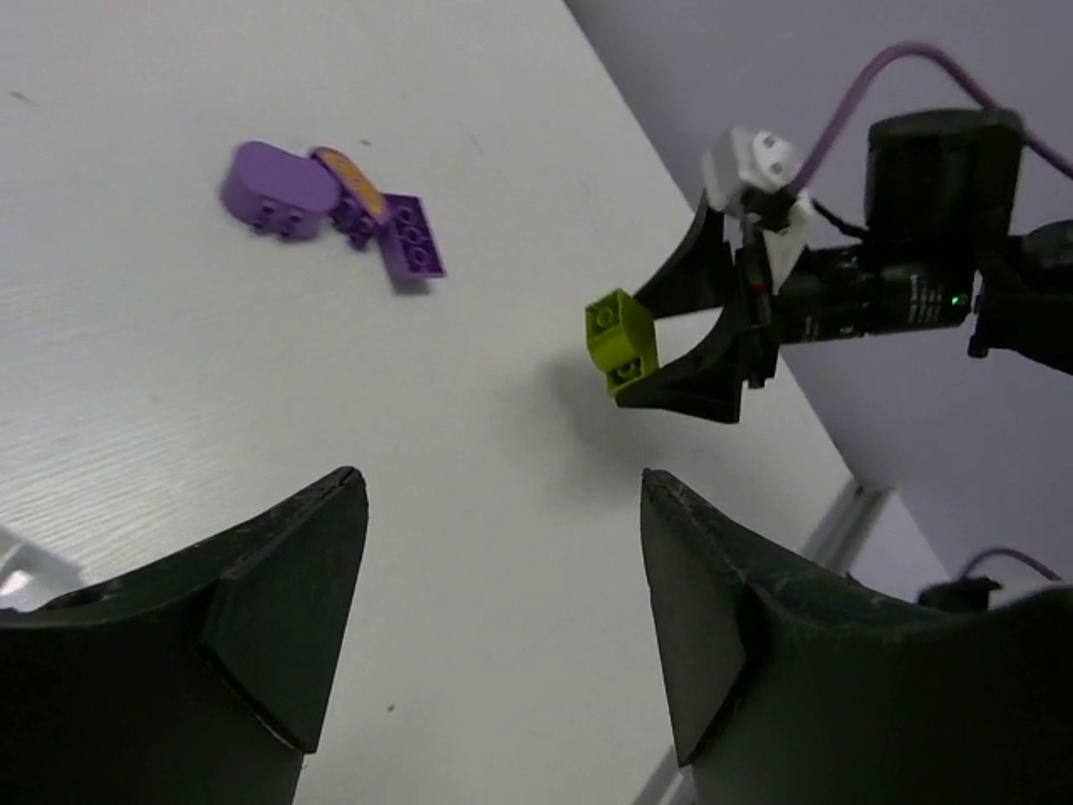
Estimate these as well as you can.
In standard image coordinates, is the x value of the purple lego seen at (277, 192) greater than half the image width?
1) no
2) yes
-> 1
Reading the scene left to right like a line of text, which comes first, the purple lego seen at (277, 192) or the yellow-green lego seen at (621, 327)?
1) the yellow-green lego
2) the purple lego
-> 2
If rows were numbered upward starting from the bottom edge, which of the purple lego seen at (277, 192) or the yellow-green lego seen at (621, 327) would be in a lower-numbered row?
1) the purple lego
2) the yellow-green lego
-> 2
